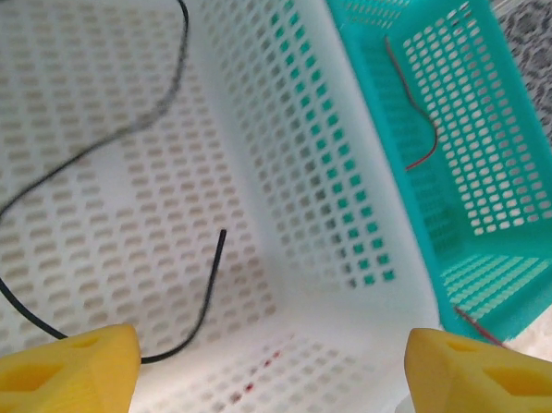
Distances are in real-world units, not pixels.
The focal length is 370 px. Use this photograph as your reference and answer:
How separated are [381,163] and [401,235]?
45 mm

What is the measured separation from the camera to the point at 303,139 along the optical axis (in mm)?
249

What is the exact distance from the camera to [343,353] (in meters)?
0.214

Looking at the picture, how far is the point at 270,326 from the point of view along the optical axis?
26.7 cm

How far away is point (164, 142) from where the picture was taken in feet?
0.847

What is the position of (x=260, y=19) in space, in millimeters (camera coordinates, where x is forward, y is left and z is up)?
(257, 11, 131)

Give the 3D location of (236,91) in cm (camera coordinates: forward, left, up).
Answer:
(28.0, 3.1, 8.8)

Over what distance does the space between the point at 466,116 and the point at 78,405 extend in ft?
1.497

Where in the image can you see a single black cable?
(215,266)

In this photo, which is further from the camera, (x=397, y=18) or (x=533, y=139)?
(x=397, y=18)

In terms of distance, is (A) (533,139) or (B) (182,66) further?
(A) (533,139)

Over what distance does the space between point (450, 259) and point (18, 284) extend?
1.278 ft

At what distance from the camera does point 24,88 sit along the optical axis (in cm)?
21.9

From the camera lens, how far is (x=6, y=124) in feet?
0.683

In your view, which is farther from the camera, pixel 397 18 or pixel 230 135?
pixel 397 18

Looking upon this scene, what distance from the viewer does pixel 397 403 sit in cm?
18.1

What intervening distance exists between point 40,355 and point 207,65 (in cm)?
26.1

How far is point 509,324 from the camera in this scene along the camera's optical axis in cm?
25.1

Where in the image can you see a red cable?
[429, 153]
